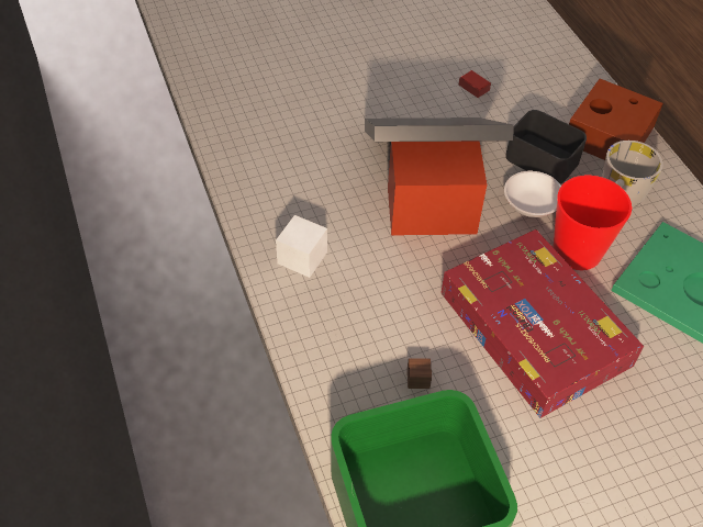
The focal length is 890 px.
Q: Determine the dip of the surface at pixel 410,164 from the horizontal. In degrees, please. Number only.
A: 0
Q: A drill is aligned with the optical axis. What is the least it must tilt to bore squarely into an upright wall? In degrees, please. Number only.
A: 52
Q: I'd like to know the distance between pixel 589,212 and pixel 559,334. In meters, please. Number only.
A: 0.20
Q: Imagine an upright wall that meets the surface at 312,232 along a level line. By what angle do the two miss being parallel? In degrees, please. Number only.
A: 90
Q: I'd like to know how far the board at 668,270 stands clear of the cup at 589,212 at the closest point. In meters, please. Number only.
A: 0.03
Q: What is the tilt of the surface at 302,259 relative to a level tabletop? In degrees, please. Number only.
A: 90
